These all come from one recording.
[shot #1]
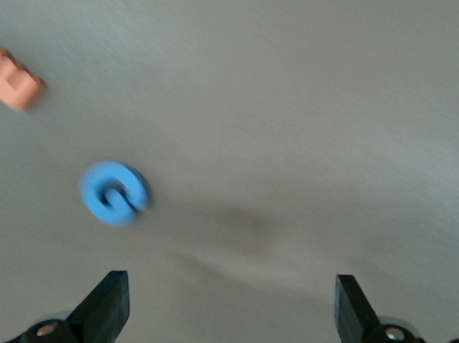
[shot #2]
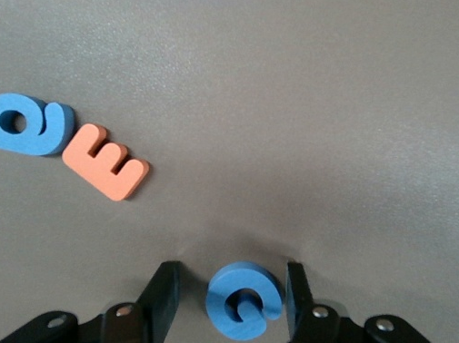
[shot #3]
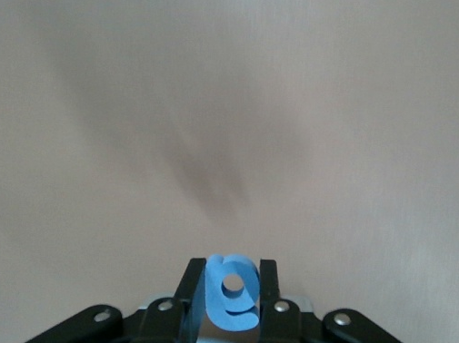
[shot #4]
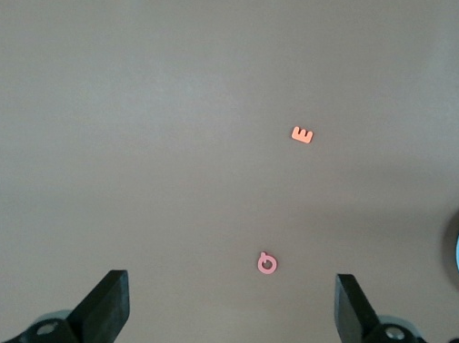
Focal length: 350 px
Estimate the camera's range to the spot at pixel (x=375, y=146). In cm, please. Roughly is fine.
57 cm
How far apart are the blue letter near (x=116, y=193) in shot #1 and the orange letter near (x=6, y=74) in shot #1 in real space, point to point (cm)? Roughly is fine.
8 cm
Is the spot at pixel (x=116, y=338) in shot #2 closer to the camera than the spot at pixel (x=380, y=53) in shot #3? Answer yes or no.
yes
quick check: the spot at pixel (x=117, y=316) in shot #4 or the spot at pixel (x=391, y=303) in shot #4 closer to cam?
the spot at pixel (x=117, y=316) in shot #4
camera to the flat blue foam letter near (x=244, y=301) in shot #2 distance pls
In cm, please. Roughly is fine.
15 cm
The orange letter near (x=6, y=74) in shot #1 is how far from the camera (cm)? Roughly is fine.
19 cm
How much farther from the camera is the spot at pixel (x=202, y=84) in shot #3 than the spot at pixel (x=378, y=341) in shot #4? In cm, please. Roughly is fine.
12 cm
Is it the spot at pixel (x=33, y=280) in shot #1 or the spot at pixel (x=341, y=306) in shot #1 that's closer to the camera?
the spot at pixel (x=341, y=306) in shot #1
